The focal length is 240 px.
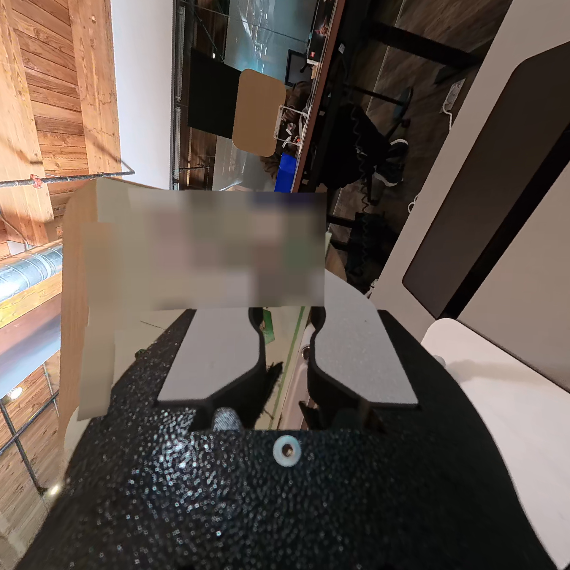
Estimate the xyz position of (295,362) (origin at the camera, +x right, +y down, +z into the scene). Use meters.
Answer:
(0.007, 0.054, 0.167)

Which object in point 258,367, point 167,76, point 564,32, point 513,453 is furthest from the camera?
point 167,76

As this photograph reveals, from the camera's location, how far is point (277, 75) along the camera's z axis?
9.639 ft

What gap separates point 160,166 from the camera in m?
3.288

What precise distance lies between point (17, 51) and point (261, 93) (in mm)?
2192

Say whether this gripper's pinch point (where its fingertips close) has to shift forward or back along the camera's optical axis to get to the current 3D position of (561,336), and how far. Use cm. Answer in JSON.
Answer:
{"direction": "forward", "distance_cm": 1.8}

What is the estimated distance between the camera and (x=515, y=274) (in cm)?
20.0

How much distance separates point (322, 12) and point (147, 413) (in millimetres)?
1866

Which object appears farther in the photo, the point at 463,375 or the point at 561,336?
the point at 463,375

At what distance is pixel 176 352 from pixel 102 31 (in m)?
4.225

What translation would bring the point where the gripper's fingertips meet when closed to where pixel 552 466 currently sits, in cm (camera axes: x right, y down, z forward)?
(16.8, 12.4, 0.7)

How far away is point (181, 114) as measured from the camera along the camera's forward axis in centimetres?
315.5

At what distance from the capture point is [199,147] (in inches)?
152.34

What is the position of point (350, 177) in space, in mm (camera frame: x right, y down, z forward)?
(425, -697, 1545)

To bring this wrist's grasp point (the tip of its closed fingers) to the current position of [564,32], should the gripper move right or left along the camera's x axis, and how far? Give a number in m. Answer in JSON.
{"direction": "right", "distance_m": 0.237}

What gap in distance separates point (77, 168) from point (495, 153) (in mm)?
4188

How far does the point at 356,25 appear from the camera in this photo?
107.9 cm

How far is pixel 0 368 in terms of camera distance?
172.7cm

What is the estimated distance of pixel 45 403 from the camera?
3.295m

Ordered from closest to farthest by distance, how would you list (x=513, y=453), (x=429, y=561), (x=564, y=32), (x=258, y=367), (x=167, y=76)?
(x=429, y=561) < (x=258, y=367) < (x=513, y=453) < (x=564, y=32) < (x=167, y=76)

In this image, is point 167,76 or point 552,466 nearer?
point 552,466

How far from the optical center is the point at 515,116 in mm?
230

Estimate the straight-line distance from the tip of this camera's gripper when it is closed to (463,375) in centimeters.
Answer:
20.5

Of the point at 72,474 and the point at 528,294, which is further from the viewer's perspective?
the point at 528,294

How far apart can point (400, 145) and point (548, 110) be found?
196.0 cm

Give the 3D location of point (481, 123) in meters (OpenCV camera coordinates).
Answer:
(0.222, -0.183, 0.271)

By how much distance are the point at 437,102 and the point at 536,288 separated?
2.048 m
